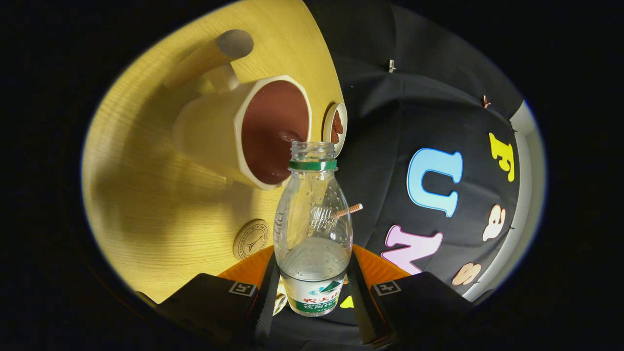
### Find the depth of the spot at (435,232). Report lengths in centimetres. A rough figure will do. Just the number.
51

### Between the small round dish at (335,127) and the spot at (345,100), what's closest to the camera?
small round dish at (335,127)

### which is nearer, the spot at (378,106) or the spot at (419,184)
spot at (419,184)

### Guess how far the spot at (381,86) is from the lens. Report lengths in centimetres. A rough figure will do. Just the number.
66

